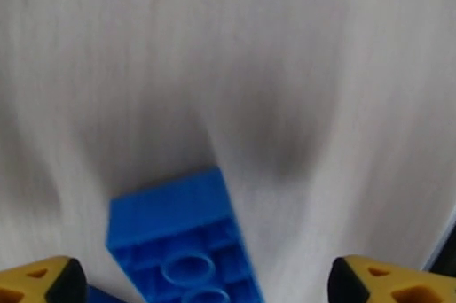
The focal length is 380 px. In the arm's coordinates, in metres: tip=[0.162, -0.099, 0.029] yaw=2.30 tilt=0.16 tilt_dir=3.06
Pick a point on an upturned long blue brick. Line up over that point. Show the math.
Upturned long blue brick: pixel (190, 265)
Going straight down, the gripper lands at: (222, 282)
Gap right in the picture ≈ -0.008 m
Gap up in the picture ≈ 0.006 m
Picture right, in the arm's axes = (cos(yaw), sin(yaw)) = (cos(2.30), sin(2.30)) = (-0.666, 0.746)
Picture up, in the arm's axes = (-sin(yaw), cos(yaw)) = (-0.746, -0.666)
Move = gap right × picture right + gap up × picture up = -0.008 × (-0.666, 0.746) + 0.006 × (-0.746, -0.666) = (0.001, -0.010) m
Target = tip + move = (0.162, -0.099) + (0.001, -0.010) = (0.163, -0.109) m
Distance to move = √(0.001² + (-0.010)²) = 0.010 m
Lined up before the move (within 0.02 m)? 0.010 < 0.02, so yes
